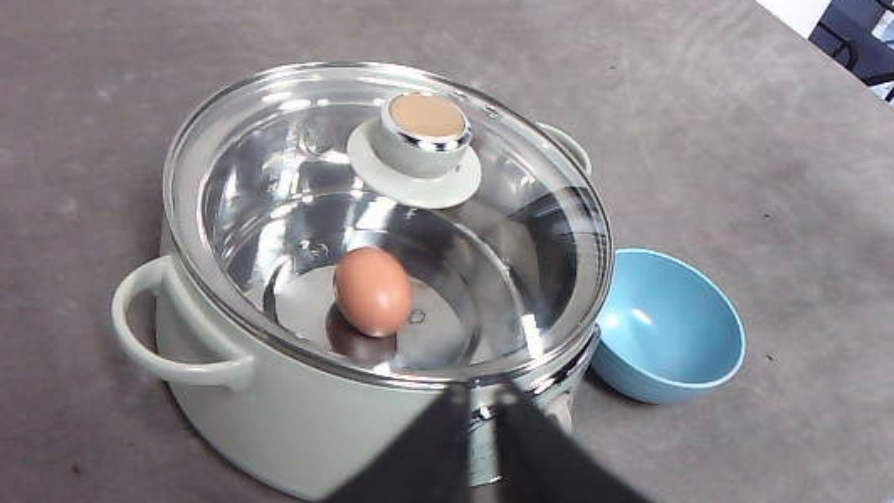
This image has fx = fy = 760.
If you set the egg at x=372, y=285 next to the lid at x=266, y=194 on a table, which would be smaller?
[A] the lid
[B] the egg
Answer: [B] the egg
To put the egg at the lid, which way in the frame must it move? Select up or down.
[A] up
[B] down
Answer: [A] up
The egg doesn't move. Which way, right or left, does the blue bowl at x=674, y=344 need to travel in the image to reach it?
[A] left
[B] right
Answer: [A] left
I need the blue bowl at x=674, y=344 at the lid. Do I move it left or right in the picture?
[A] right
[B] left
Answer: [B] left
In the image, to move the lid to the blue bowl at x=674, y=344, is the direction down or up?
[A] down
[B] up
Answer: [A] down
